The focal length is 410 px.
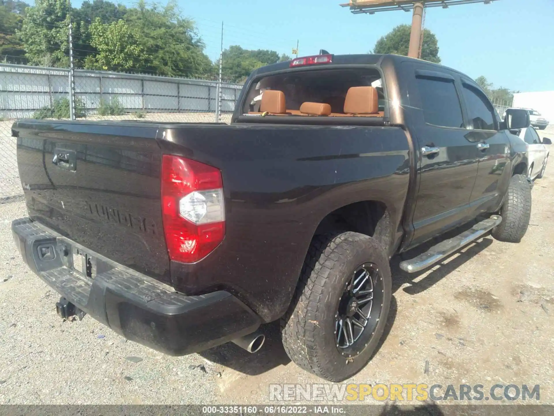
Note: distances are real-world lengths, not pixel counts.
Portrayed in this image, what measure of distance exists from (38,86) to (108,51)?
12873 millimetres

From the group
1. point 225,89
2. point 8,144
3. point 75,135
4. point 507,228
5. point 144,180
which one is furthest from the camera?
point 225,89

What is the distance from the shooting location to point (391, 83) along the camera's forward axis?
10.2ft

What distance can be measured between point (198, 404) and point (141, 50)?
35.2 meters

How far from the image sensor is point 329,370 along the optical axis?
235cm

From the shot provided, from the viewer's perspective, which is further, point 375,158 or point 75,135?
point 375,158

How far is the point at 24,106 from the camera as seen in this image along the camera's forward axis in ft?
66.0

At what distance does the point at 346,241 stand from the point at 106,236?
1.33m

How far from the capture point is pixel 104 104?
70.7 feet

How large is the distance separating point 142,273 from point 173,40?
3703 cm

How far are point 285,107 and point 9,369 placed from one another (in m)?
2.98

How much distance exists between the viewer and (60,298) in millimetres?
2525

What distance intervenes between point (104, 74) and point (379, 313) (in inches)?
932

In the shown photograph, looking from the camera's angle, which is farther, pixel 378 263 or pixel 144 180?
pixel 378 263

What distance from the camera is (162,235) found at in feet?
5.96

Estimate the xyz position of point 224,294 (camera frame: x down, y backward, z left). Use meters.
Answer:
(0.39, -1.86, 0.24)

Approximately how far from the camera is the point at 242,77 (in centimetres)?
5388

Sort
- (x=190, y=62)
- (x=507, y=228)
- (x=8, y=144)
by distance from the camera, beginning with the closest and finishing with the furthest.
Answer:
(x=507, y=228)
(x=8, y=144)
(x=190, y=62)

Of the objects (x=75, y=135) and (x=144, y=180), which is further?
(x=75, y=135)

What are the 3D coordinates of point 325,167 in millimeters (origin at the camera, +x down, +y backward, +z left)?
(-214, -2188, -253)

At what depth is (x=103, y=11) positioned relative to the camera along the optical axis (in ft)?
159

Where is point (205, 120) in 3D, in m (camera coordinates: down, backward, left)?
(-4.62, -21.83, 3.77)

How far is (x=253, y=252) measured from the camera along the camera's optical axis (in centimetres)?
190
